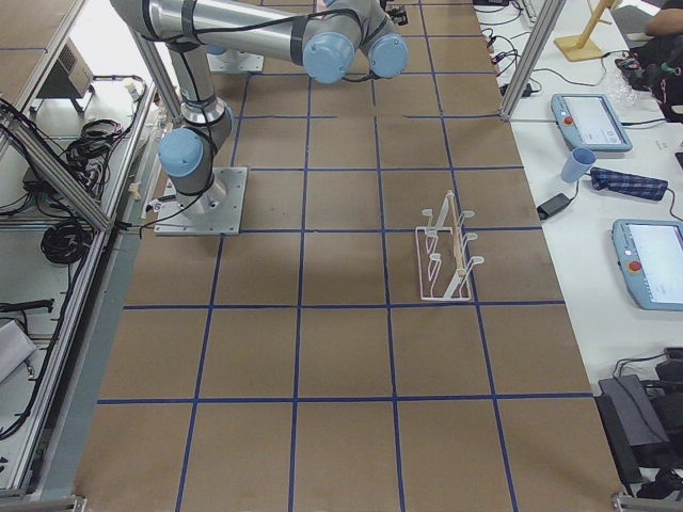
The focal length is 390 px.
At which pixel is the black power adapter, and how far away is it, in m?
(556, 203), 1.291 m
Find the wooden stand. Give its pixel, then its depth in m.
(574, 47), 1.714 m
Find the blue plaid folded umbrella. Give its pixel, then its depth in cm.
(601, 178), 133.1 cm
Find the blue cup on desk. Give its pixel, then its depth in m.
(581, 159), 1.303 m
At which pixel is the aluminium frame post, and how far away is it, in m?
(549, 20), 1.103 m
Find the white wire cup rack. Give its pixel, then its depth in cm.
(445, 266), 111.3 cm
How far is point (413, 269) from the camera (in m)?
1.115
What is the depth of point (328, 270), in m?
1.116
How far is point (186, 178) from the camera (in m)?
1.061
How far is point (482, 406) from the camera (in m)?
0.932
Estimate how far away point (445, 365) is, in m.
0.981
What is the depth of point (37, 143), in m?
1.521
